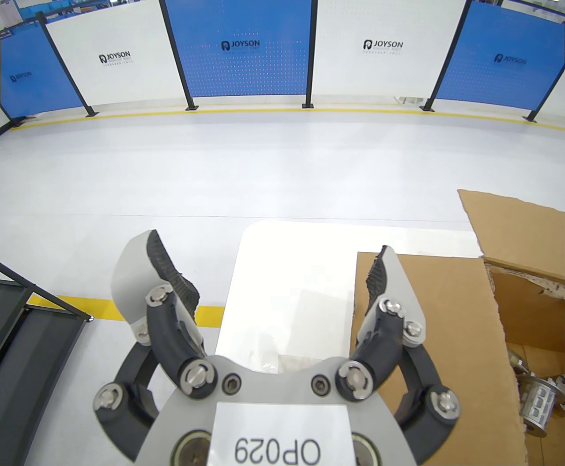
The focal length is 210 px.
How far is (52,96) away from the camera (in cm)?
247.1

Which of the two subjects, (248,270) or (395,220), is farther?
(395,220)

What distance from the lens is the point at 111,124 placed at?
2.36m

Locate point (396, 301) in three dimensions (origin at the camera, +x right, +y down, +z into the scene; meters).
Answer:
(0.050, 0.026, 0.085)

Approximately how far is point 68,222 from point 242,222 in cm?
121.2

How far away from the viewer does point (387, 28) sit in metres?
1.90

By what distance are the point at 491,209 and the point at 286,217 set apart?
1.14 meters

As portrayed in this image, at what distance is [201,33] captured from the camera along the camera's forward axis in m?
2.04

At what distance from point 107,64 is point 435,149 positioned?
361.6 cm

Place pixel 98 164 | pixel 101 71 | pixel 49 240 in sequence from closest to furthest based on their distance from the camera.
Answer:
pixel 49 240 < pixel 98 164 < pixel 101 71

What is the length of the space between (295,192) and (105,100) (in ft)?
9.58

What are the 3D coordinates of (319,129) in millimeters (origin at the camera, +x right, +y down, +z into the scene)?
(457, -1079, 2096)

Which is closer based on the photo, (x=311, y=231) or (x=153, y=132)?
(x=311, y=231)

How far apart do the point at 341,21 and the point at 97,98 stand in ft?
9.83

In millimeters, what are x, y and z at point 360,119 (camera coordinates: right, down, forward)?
(944, -1281, 2244)

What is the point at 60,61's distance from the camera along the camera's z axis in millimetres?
2175

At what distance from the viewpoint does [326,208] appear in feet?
4.61

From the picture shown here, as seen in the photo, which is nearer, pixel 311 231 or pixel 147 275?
pixel 147 275

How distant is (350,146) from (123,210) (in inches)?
75.09

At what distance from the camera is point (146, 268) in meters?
0.08

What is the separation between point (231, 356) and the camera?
292mm

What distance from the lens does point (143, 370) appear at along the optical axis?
77 mm

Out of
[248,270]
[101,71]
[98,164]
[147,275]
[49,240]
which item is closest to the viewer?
[147,275]
